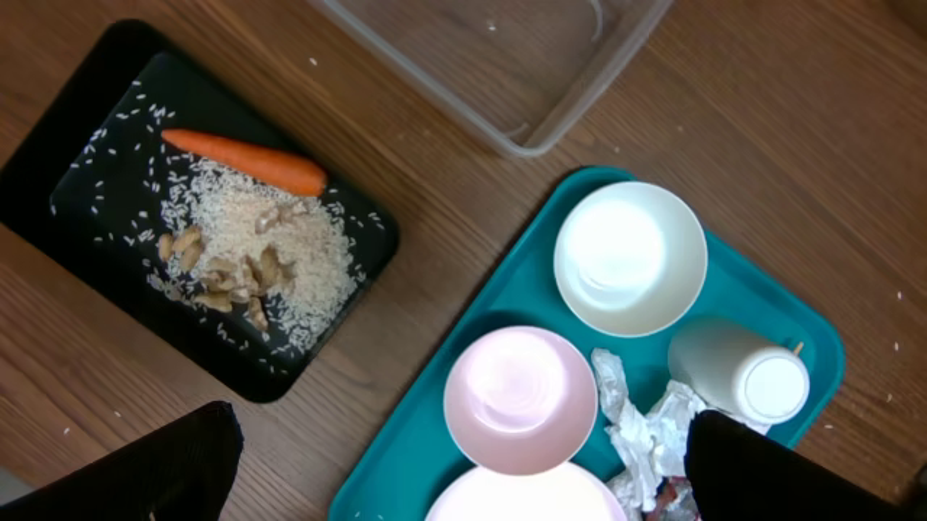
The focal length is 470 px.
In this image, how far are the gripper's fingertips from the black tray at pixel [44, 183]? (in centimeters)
around 44.9 cm
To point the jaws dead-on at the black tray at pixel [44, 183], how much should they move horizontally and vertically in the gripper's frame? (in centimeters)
33.9 cm left and 3.6 cm down
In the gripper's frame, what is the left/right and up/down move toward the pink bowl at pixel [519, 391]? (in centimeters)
4.7 cm right and 20.8 cm down
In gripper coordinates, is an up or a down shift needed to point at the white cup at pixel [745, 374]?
down
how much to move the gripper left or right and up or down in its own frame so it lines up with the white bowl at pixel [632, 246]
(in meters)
0.141 m right and 0.091 m down
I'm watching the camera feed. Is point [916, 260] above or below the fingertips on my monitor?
above
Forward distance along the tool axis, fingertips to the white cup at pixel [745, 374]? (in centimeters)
around 19.2 cm
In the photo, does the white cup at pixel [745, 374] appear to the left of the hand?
nope
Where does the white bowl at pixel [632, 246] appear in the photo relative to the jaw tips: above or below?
above
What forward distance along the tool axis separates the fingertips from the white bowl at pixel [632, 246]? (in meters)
around 0.291 m
